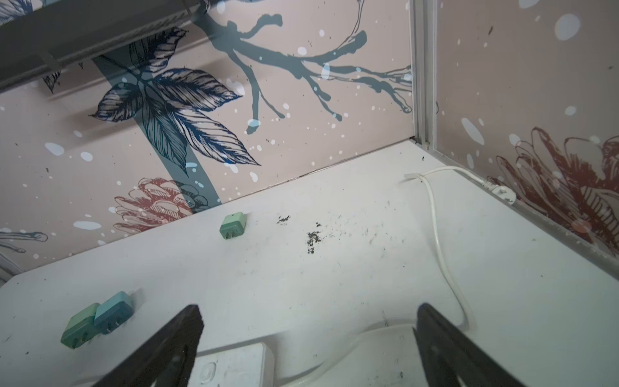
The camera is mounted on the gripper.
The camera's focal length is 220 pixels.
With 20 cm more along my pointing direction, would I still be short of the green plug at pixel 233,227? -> Yes
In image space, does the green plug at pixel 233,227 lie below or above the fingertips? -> Above
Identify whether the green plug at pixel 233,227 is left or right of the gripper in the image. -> Left
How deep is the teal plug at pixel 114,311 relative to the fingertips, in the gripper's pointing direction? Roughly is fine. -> 16 cm
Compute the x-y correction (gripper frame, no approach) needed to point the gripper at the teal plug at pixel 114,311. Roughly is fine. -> 30 cm left and 22 cm down
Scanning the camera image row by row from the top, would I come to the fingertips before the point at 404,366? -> Yes
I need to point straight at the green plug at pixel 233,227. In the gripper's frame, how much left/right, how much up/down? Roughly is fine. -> 14 cm left and 17 cm down
